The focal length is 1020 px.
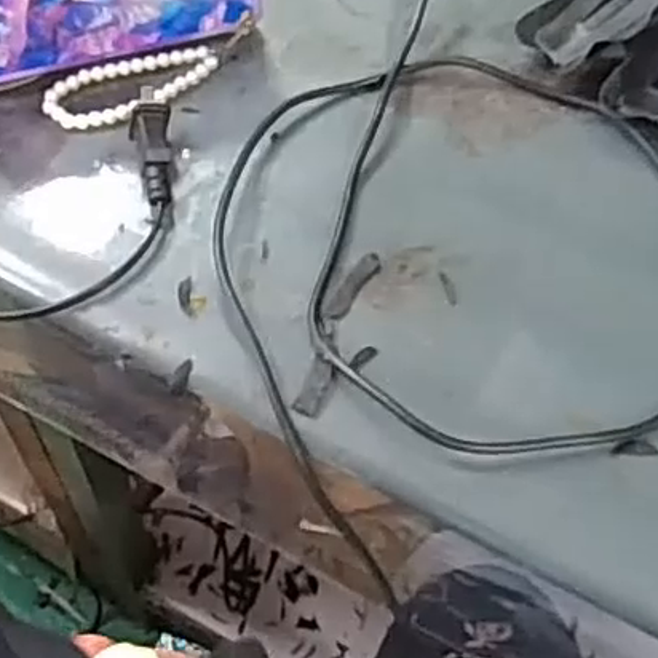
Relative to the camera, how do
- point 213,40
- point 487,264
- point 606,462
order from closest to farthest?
point 606,462 < point 487,264 < point 213,40

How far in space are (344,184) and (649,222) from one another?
0.151 metres

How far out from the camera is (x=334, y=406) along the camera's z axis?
0.448m

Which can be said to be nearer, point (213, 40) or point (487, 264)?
point (487, 264)

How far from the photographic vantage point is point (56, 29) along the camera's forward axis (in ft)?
1.718

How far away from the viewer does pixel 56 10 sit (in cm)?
51.5

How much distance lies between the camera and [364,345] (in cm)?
46.6

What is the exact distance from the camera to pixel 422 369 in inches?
18.20

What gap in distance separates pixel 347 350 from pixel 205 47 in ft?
0.678

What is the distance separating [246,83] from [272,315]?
0.554 ft

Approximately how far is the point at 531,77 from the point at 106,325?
0.898 ft

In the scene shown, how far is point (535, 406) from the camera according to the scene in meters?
0.451

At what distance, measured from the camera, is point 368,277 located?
48.7 cm

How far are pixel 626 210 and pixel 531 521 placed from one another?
17.4cm

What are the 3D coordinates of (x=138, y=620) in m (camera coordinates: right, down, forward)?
(-0.221, 0.337, 1.176)

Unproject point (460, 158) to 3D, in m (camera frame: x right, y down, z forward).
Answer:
(0.068, -0.088, 0.529)

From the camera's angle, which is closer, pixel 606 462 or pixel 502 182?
pixel 606 462

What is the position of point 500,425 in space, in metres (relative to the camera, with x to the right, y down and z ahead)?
(0.074, 0.042, 0.446)

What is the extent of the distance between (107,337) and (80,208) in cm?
8.1

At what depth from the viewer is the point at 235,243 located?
49.8 centimetres

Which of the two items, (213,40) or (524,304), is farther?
(213,40)

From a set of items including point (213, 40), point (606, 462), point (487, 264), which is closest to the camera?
point (606, 462)

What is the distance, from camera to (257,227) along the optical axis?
0.503 metres
